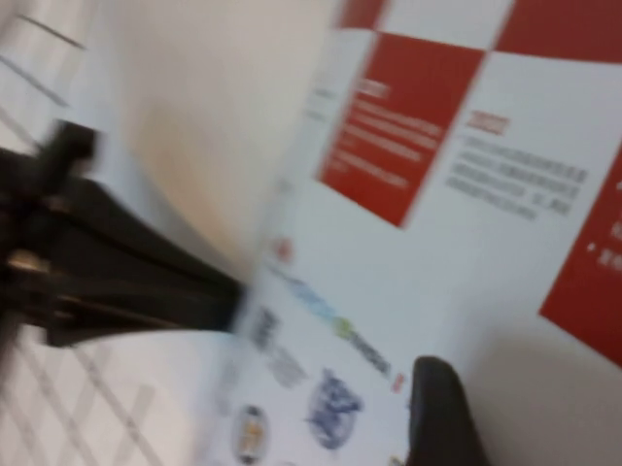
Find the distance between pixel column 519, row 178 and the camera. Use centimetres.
15.3 centimetres
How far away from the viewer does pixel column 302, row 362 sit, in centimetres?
20.8 centimetres
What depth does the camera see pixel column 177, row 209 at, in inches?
10.9 inches
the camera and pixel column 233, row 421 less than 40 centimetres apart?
yes
